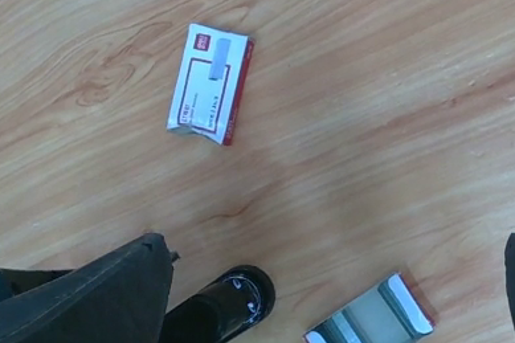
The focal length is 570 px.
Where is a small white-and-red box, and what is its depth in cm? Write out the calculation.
Location: (216, 50)
Edge pixels: (199, 133), (222, 30)
Apparent span = √((222 − 199)² + (133 − 30)²) = 106 px
Physical span ≈ 6.4 cm
Depth = focal length × physical span / apparent span = 570 × 6.4 / 106 = 34.4 cm
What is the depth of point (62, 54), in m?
0.38
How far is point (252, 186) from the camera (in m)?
0.35
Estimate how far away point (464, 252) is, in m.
0.33
